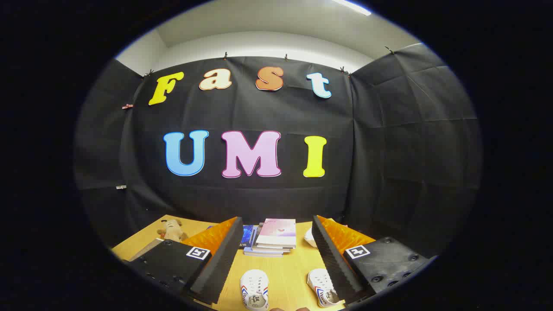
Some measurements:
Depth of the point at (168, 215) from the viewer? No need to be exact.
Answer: ~29 inches
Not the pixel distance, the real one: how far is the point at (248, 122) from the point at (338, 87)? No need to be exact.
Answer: ~32 inches
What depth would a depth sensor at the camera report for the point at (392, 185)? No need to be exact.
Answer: ~27 inches
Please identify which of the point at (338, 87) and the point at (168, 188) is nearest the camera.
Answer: the point at (168, 188)
